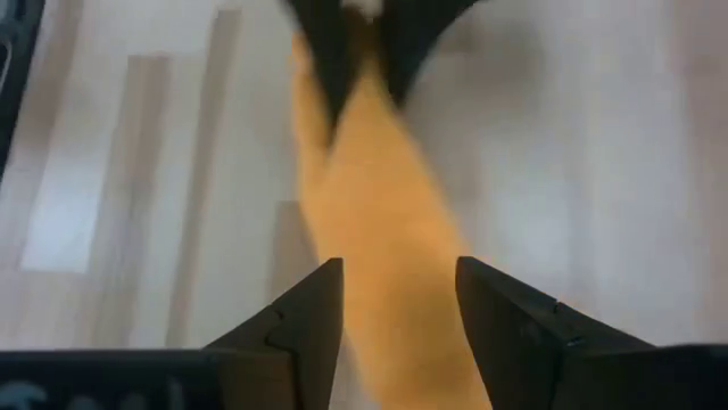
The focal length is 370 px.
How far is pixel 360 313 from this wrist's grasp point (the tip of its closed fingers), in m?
0.048

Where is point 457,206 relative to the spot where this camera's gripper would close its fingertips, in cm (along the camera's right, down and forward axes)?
(3.2, -1.9, 5.9)

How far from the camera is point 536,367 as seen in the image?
0.066 metres

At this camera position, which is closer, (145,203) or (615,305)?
(615,305)

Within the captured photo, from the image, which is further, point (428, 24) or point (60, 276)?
point (60, 276)

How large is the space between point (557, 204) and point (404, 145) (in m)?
0.074

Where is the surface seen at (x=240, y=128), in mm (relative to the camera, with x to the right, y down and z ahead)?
(-62, -40, 185)

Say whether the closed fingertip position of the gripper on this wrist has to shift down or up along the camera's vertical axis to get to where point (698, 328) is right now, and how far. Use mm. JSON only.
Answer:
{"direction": "down", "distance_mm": 31}

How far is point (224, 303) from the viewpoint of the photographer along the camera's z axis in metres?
0.168

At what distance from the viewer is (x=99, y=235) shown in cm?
18.0

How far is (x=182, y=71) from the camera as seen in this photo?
7.69 inches

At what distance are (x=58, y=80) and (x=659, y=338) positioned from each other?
1.047 ft

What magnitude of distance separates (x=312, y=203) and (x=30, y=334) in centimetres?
14.9

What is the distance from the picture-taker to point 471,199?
6.63 inches

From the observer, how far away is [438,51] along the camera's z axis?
0.606ft

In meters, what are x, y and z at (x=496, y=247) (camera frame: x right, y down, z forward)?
(0.059, 0.018, 0.163)

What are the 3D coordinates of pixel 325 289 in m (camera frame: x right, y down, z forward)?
(-0.008, 0.018, 0.081)

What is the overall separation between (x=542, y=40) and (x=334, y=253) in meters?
0.145

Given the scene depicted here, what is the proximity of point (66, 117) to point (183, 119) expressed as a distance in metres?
0.067

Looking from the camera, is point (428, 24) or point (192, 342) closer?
point (428, 24)

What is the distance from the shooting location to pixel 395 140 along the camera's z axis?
0.160 meters

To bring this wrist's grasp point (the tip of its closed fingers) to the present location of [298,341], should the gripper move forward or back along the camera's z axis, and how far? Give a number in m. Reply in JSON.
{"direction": "back", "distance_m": 0.049}

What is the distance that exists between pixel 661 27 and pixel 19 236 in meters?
0.334

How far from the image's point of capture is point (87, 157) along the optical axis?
0.190 meters

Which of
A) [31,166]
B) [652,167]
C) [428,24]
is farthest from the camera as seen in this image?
[31,166]

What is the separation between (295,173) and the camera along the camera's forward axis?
17.8cm

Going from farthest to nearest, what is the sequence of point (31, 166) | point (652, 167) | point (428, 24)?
point (31, 166) > point (652, 167) > point (428, 24)
